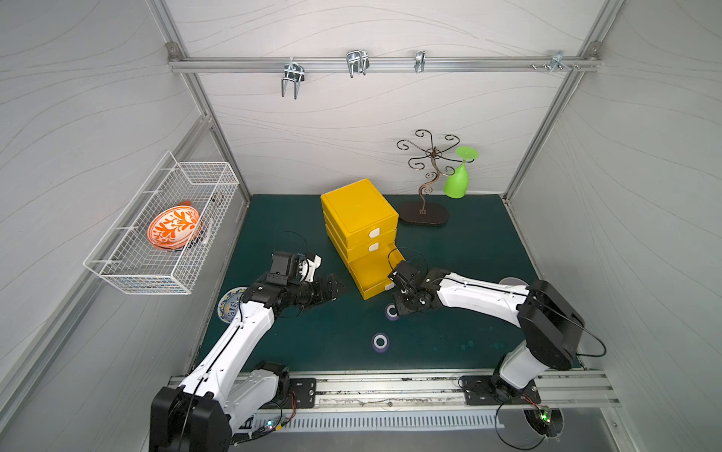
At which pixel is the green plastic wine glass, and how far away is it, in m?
(455, 182), 0.962 m
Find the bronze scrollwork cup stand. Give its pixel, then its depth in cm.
(422, 212), 116.1 cm
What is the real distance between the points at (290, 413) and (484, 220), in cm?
96.1
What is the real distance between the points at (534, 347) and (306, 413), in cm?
59.1
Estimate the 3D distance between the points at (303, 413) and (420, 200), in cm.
80.2
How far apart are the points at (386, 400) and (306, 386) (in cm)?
22.1
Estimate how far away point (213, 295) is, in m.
1.00
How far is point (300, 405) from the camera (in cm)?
73.3
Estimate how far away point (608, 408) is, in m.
0.73
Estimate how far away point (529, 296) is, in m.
0.49
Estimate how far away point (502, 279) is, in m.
0.91
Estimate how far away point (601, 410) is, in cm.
72.9
